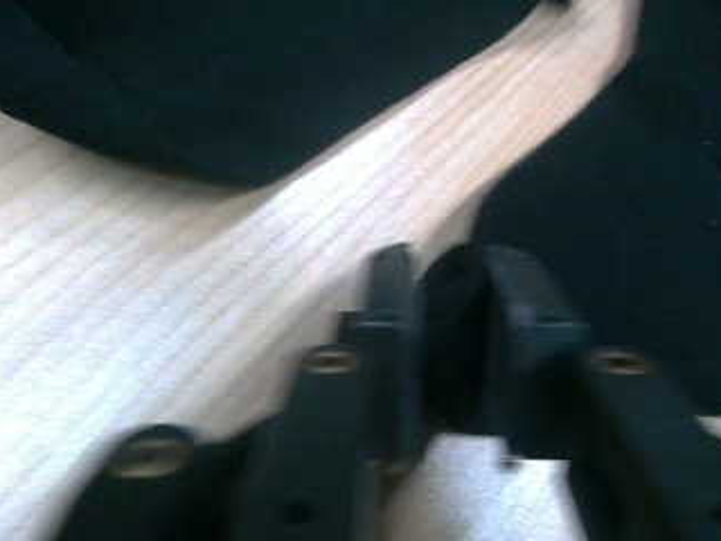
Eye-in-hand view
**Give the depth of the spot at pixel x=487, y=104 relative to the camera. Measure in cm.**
14.3 cm

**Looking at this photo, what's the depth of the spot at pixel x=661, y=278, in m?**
0.112 m

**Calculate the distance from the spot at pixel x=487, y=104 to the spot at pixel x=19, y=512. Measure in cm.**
14.3 cm

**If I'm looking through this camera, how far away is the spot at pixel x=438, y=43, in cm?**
14.8 cm

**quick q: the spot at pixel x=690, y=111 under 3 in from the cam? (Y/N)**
N

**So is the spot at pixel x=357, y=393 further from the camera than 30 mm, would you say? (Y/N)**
Y

